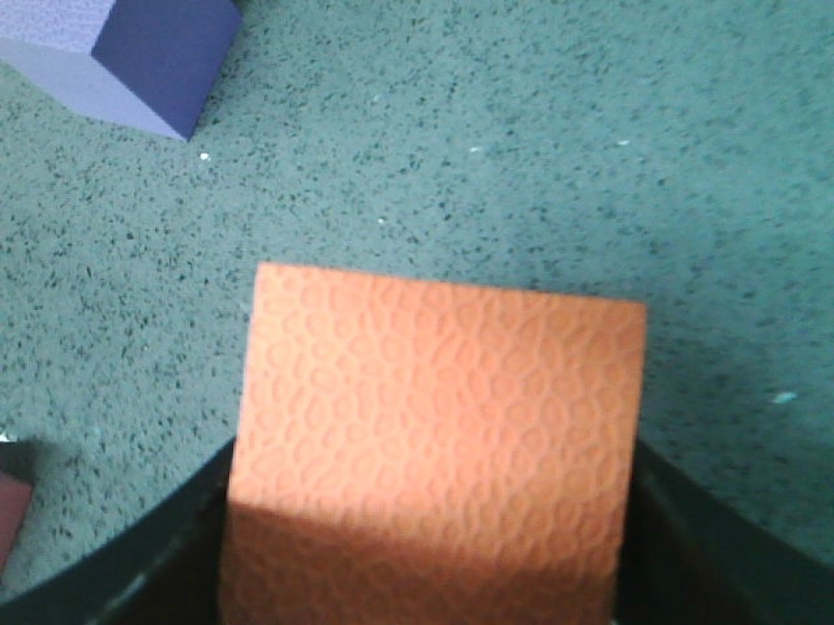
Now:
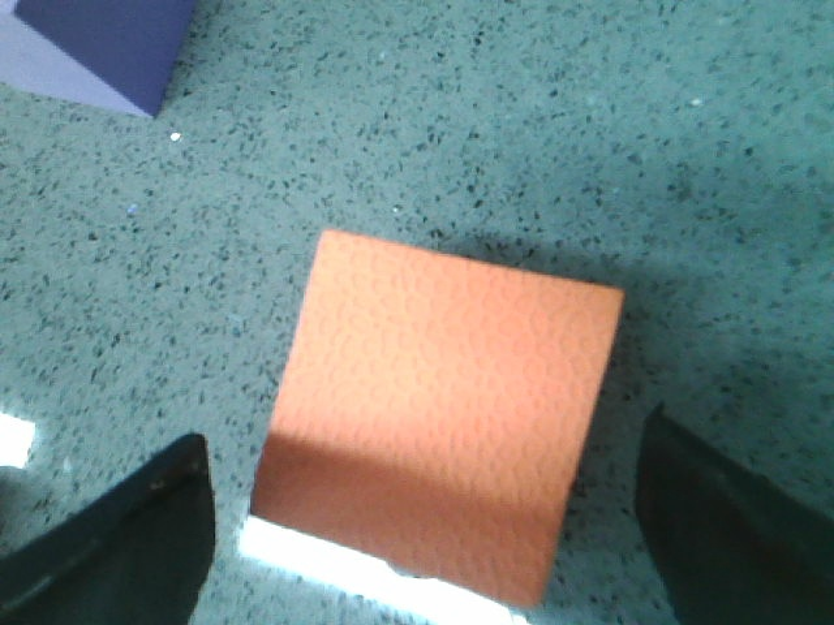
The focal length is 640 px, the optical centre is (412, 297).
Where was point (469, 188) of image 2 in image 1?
[441, 204]
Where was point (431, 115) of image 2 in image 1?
[413, 146]
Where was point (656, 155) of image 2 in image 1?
[589, 183]
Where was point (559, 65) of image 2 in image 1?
[515, 111]
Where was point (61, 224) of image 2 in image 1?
[104, 225]
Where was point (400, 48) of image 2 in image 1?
[390, 93]
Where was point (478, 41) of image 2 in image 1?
[453, 89]
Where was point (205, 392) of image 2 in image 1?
[217, 367]
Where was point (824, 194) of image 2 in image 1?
[719, 217]
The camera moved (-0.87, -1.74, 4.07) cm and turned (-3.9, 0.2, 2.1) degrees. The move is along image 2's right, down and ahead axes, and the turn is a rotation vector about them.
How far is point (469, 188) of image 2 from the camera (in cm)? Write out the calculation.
Match in image 1: (441, 204)
Lens distortion: small
Corrected for the turn = (441, 204) rotated by (3.9, -0.2, -2.1) degrees = (435, 158)
Parallax in x = 435 - 469 = -34 px
Pixels from centre = 435 - 412 = 23 px
Depth = (focal length * move right - pixels from centre * move ahead) / parallax = (640 * (-0.87) - 23 * 4.07) / (-34) = (-556.8 - 93.61) / (-34) = -650.41 / (-34) = 19.1 cm
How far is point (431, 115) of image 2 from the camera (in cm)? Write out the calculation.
Match in image 1: (413, 146)
Lens distortion: small
Corrected for the turn = (413, 146) rotated by (3.9, -0.2, -2.1) degrees = (404, 99)
Parallax in x = 404 - 431 = -27 px
Pixels from centre = 404 - 412 = -8 px
Depth = (focal length * move right - pixels from centre * move ahead) / parallax = (640 * (-0.87) - (-8) * 4.07) / (-27) = (-556.8 - (-32.56)) / (-27) = -524.24 / (-27) = 19.4 cm
